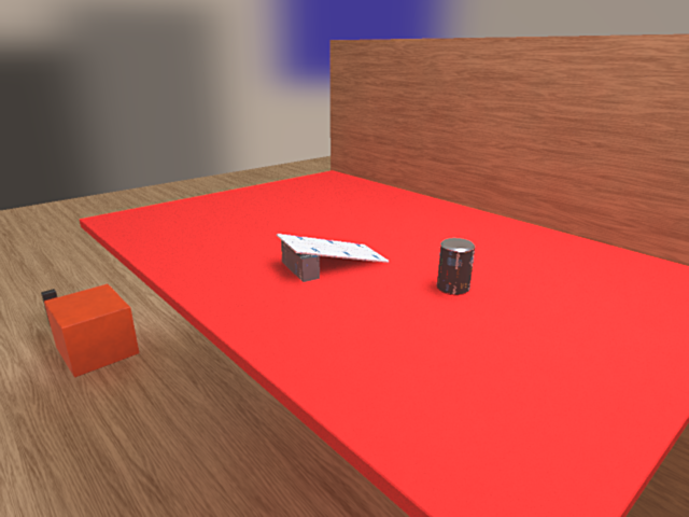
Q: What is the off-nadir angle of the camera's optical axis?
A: 67 deg.
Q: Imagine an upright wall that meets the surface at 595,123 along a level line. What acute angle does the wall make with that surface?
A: 0 deg.
